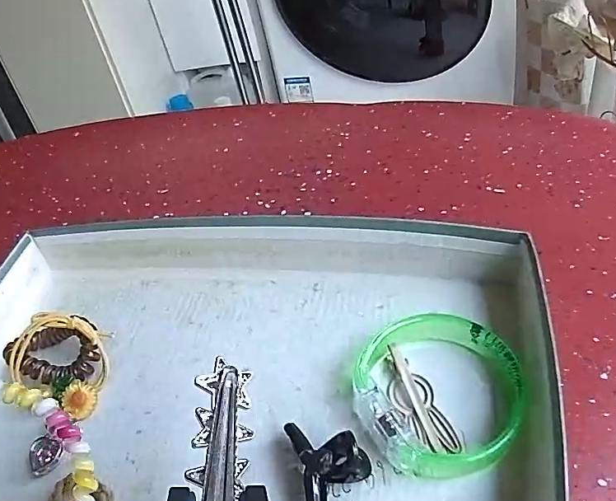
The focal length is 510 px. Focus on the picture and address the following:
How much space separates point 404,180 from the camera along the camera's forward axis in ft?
1.09

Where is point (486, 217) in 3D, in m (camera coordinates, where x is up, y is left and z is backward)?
(0.024, -0.109, -0.299)

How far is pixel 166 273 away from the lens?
0.28m

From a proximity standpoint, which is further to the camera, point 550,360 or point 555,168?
point 555,168

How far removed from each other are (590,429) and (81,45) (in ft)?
3.50

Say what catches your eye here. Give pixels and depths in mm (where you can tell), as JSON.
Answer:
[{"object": "shallow grey tray", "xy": [539, 390], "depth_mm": 185}, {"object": "glossy green bangle", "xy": [439, 406]}, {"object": "silver star-edged metal hair clip", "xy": [221, 439], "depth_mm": 128}]

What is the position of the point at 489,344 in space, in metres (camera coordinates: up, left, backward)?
(-0.037, -0.081, -0.213)

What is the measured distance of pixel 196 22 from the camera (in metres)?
1.18

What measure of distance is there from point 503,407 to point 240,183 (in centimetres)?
22.9

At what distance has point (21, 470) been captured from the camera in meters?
0.20

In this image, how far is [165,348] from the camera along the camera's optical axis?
24.2cm

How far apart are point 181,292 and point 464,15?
1.08 meters

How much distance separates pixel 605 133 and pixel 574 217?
0.455ft

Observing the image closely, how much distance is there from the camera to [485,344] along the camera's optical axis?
0.21 metres

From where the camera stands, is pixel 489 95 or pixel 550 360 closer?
pixel 550 360

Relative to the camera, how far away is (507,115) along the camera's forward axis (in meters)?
0.39

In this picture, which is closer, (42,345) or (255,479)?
(255,479)

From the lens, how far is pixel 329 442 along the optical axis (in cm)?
17.7
